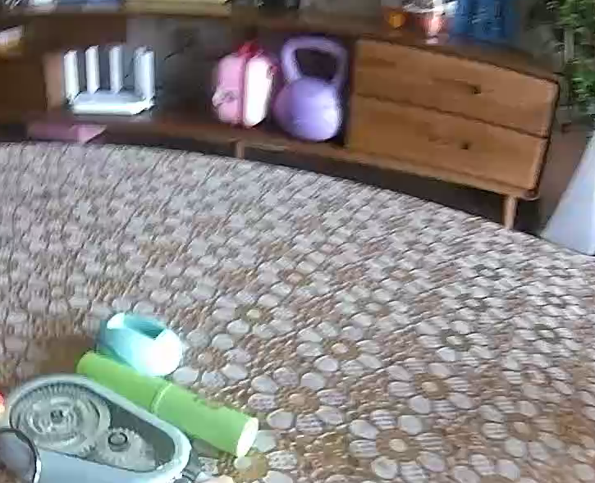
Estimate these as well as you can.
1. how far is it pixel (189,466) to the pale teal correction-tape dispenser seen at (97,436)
37mm
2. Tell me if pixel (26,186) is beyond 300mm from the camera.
yep
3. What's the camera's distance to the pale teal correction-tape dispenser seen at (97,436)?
207mm
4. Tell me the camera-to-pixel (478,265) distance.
396mm
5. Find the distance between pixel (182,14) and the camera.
1527mm
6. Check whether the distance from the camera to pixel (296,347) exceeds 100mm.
yep
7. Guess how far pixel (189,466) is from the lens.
201mm
